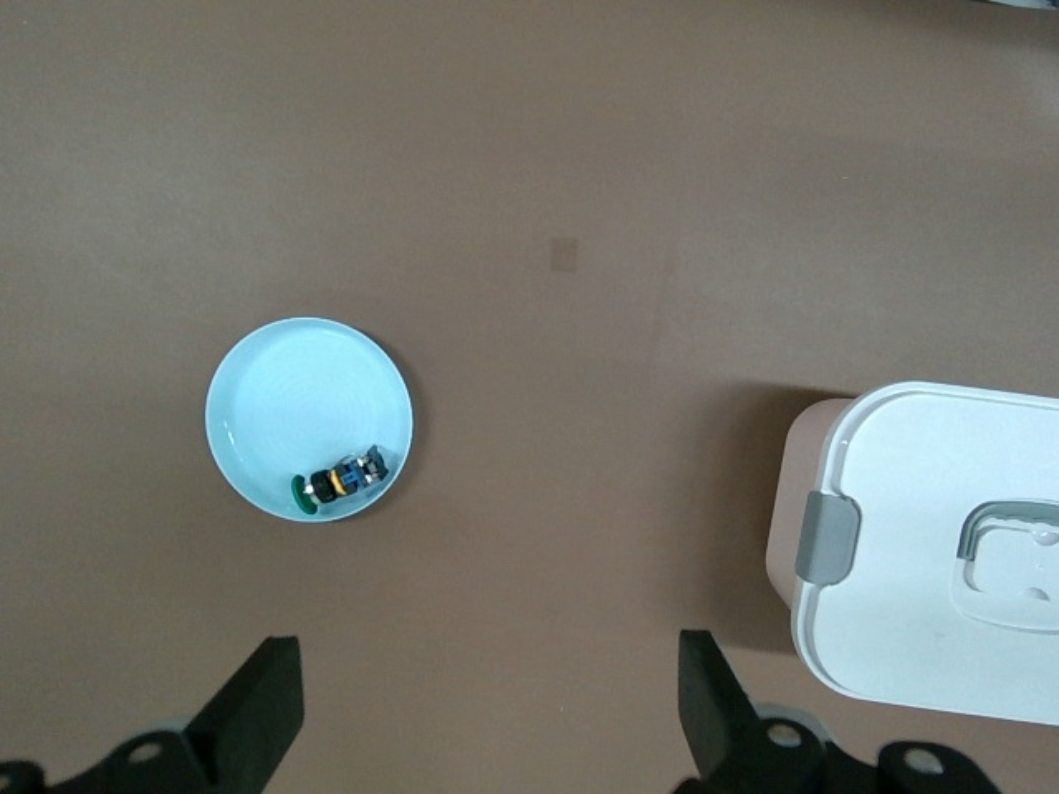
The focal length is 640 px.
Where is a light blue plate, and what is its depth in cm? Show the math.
Pixel: (306, 392)
Edge pixels: (235, 346), (383, 493)
Size in the image = sqrt((383 - 235)**2 + (493 - 346)**2) = 209 px
Real size ~ 18.5 cm
Distance = focal length * real size / size in the image = 640 * 18.5 / 209 = 56.7 cm
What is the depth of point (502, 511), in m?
0.599
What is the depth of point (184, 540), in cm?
59.7
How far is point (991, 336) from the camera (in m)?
0.592
